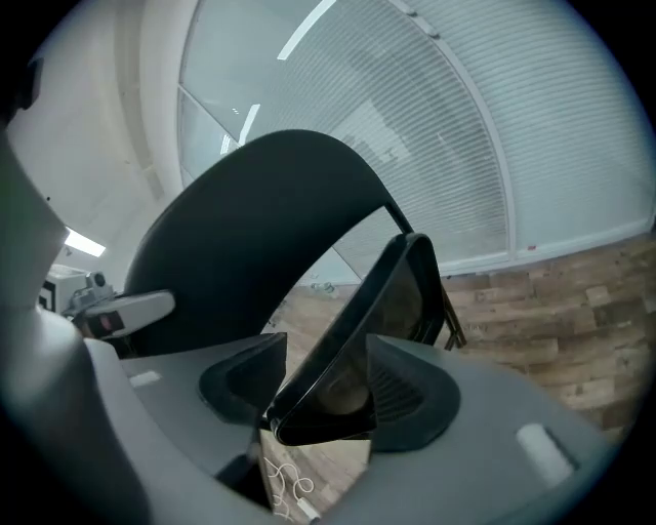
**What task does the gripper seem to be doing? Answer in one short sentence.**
The gripper seems to be handling a black chair, perhaps to fold it or move it.

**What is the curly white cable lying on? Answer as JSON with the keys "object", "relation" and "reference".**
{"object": "curly white cable", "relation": "on", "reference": "wood-look floor"}

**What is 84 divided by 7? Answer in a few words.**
It is 12.

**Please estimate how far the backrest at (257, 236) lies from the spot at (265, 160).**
Approx. 104 millimeters.

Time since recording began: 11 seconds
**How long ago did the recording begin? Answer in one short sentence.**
The recording began 11 seconds ago.

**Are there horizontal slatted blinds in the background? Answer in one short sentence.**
Yes, there are horizontal slatted blinds in the background.

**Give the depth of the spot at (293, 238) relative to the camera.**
Approx. 205 millimeters.

